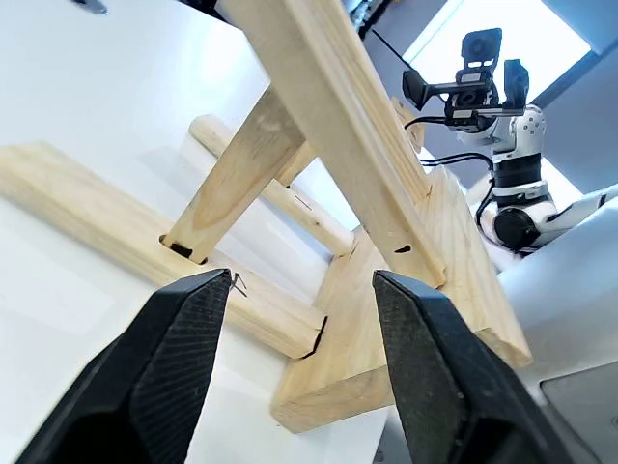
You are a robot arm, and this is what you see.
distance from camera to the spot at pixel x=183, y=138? 30.6 centimetres
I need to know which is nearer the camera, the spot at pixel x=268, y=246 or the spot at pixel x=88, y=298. the spot at pixel x=88, y=298
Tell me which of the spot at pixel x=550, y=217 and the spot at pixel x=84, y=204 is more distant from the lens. the spot at pixel x=550, y=217
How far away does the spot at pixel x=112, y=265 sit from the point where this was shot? 18.0 centimetres
